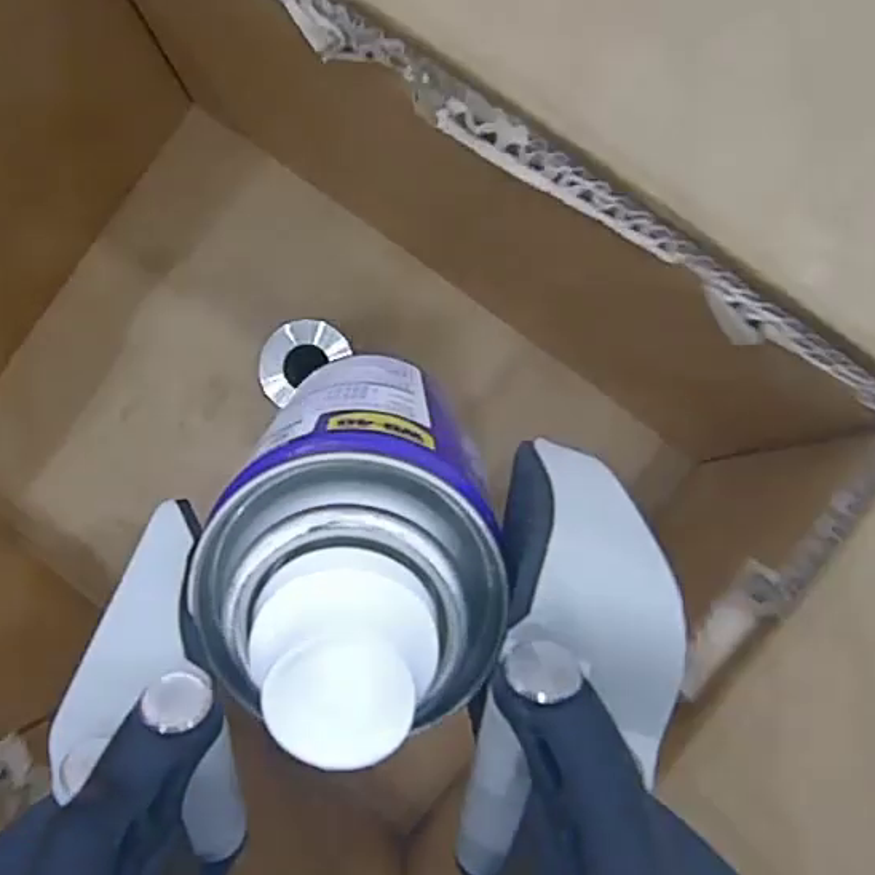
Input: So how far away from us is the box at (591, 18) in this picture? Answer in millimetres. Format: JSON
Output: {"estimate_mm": 192}
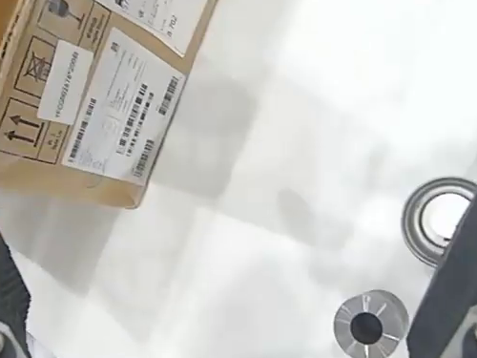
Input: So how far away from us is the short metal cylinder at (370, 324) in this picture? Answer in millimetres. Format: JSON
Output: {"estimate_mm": 272}
